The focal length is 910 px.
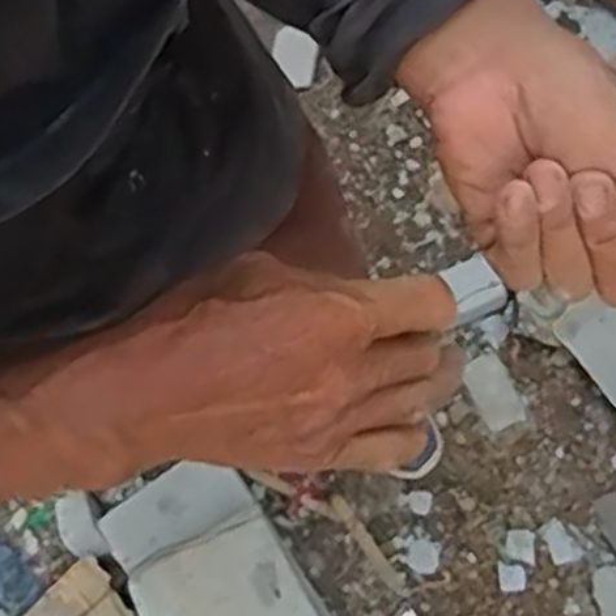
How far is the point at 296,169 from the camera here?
2.204 ft

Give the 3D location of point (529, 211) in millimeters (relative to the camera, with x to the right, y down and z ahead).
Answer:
(88, -38, 354)

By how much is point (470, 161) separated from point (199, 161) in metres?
0.252

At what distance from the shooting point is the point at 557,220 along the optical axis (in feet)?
1.174

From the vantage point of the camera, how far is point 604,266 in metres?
0.365

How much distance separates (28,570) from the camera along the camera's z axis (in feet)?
4.401

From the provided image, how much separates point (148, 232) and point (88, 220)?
54mm

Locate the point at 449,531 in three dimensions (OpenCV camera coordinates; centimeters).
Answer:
(20.6, 32.1, 134.4)

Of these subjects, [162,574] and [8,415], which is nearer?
[8,415]

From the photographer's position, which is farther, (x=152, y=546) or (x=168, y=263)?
(x=152, y=546)

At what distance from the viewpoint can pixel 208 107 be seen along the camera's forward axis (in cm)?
57.3

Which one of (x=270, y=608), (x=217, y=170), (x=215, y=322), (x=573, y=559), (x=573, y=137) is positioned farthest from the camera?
(x=573, y=559)

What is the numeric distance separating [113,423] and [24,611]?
41.94 inches

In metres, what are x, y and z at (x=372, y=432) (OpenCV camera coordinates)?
(0.030, 0.056, 0.420)

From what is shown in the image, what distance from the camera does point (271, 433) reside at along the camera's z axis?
39.8 centimetres

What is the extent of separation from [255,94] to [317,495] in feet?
2.785

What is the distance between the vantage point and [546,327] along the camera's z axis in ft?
4.327

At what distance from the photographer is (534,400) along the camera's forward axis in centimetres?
137.6

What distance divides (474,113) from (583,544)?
43.73 inches

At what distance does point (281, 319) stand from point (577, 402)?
1083 millimetres

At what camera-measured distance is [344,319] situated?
38.6cm

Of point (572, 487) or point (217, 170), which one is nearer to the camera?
point (217, 170)

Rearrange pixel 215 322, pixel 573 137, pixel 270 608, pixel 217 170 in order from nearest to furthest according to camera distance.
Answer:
pixel 573 137, pixel 215 322, pixel 217 170, pixel 270 608
